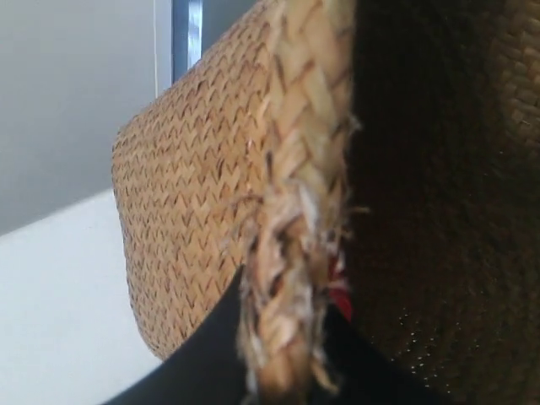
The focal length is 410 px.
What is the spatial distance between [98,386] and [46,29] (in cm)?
52.0

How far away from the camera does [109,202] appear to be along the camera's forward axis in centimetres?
77.8

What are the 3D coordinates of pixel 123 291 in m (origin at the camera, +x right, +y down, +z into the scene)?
(-0.212, 0.158, 0.612)

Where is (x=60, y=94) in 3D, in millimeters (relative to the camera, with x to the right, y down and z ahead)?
(-346, -148, 697)

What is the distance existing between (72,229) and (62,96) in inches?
8.81

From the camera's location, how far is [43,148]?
2.378 ft

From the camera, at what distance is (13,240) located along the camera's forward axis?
2.197 feet

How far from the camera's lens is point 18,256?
0.64m

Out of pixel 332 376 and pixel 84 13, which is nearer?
pixel 332 376

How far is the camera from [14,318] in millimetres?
554

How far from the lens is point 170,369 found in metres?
0.07

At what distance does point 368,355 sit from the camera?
0.07 metres

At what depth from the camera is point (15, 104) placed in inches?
26.07

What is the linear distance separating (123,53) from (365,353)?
76.4cm

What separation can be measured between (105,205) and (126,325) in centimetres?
27.4

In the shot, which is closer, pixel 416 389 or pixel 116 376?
pixel 416 389

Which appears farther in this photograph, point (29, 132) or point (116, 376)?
point (29, 132)

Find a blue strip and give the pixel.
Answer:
[186,35]
